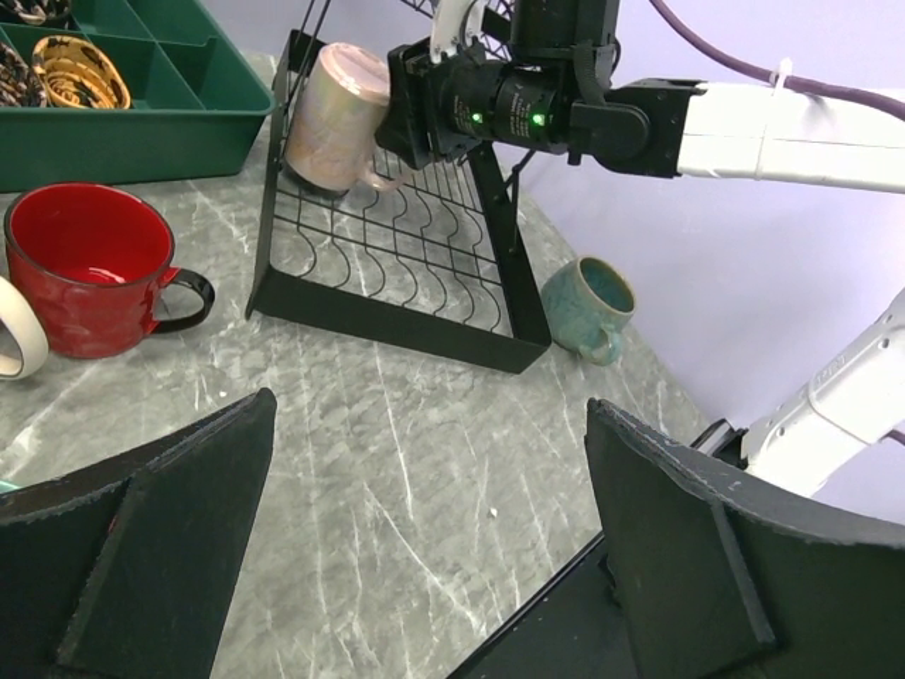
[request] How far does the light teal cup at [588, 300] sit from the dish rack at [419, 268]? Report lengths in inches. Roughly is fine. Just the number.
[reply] 8
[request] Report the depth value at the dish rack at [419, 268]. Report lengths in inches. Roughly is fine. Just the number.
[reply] 24
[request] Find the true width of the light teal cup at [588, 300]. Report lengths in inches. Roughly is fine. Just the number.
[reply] 4
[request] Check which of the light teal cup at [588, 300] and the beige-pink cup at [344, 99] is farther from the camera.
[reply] light teal cup
